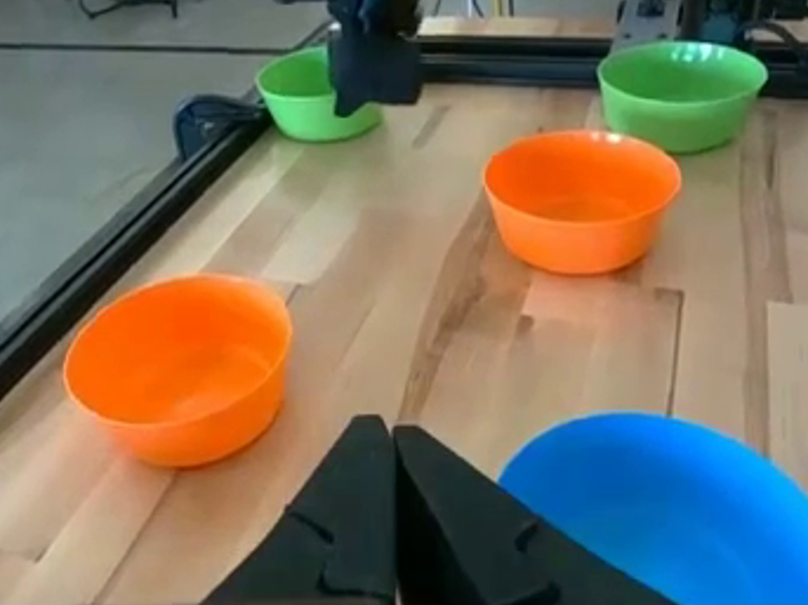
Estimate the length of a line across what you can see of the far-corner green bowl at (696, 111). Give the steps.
True size ~ 10.3 cm
Opposite edges: (604, 97), (754, 97)
Size in pixels = 754 - 604 = 150 px
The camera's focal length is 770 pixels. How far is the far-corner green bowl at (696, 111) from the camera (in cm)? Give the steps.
Depth = focal length * true size / size in pixels = 770 * 10.3 / 150 = 52.9 cm
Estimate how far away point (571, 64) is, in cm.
68.5
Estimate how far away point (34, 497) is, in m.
0.39
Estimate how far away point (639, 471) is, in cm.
32.4
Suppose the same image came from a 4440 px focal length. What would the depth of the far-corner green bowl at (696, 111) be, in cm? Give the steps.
Depth = focal length * true size / size in pixels = 4440 * 10.3 / 150 = 304.9 cm
